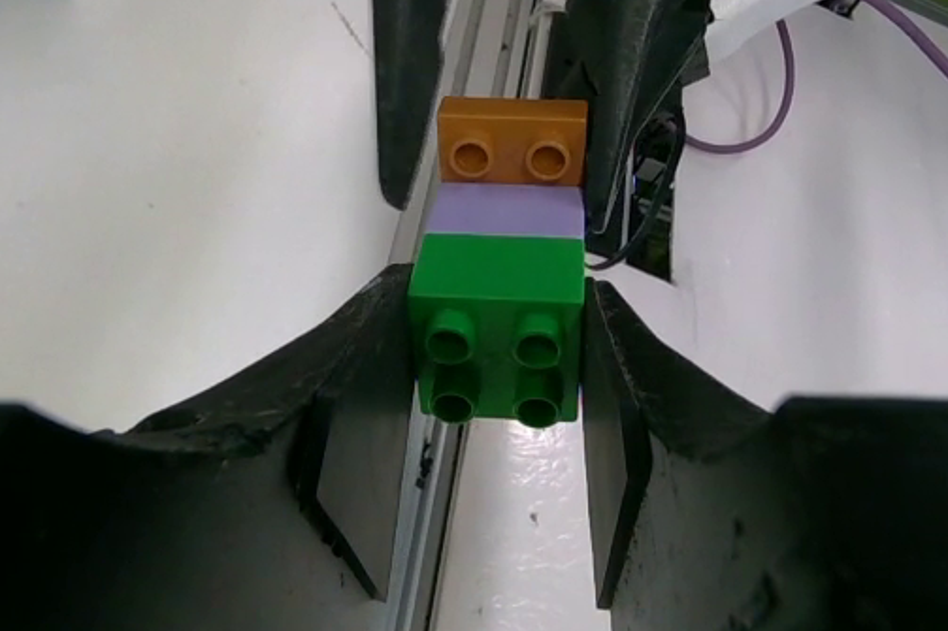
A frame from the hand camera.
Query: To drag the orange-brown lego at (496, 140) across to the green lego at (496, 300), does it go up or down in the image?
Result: Down.
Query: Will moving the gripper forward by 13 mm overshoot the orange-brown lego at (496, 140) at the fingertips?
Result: No.
